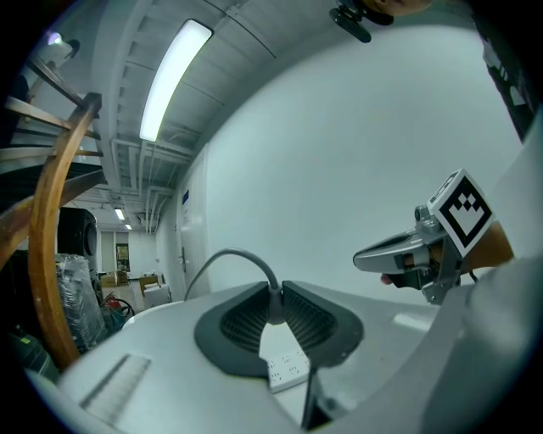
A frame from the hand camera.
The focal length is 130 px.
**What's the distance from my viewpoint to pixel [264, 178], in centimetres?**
59.9 centimetres

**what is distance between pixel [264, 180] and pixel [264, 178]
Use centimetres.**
0.9 centimetres

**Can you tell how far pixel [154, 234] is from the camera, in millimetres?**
3924 millimetres

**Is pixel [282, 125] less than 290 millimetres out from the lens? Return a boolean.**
False

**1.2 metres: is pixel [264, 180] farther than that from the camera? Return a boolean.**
False

